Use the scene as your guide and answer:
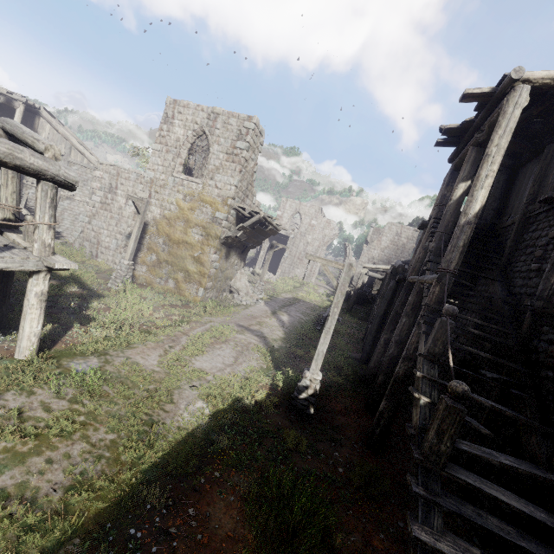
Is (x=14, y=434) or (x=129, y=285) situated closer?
(x=14, y=434)

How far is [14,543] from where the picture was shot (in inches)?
133

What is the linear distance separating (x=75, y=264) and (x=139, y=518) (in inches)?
222

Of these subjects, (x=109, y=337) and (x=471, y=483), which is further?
(x=109, y=337)

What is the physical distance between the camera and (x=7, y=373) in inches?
244

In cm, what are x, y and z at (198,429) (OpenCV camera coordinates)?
(-175, 342, 620)

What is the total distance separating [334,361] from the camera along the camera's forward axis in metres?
13.9

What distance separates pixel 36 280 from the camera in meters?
6.84

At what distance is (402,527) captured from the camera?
532cm

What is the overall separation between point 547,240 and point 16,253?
43.7ft

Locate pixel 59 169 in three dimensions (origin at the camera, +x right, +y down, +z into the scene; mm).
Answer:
(-5382, -2664, 6848)

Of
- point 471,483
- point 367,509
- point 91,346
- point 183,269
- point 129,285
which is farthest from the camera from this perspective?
point 183,269

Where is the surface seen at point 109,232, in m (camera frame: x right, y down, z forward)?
(-11.67, -3.11, 19.30)

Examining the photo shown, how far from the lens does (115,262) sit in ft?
62.9

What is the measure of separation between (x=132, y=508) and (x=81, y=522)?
657 millimetres

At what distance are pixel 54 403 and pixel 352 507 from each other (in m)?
6.46

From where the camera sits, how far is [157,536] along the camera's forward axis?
404 cm

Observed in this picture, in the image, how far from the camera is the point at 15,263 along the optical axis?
20.6 ft

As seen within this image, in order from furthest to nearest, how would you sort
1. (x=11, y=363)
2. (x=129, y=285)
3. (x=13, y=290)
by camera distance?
(x=129, y=285), (x=13, y=290), (x=11, y=363)

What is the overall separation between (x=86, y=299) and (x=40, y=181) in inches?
307

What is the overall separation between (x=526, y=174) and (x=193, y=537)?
548 inches

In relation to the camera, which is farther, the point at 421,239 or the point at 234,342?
the point at 421,239

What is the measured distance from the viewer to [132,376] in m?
7.48
